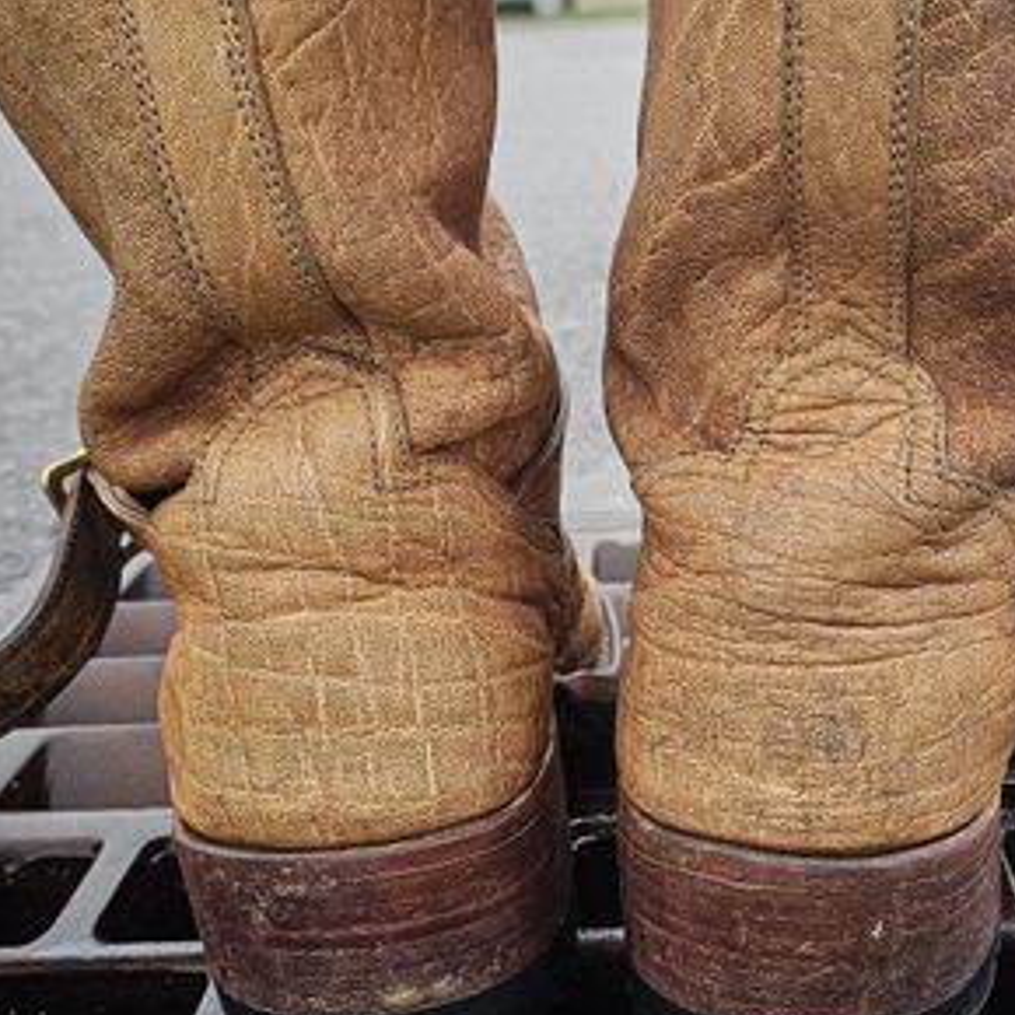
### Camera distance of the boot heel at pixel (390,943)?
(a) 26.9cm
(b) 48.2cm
(b) 48.2cm

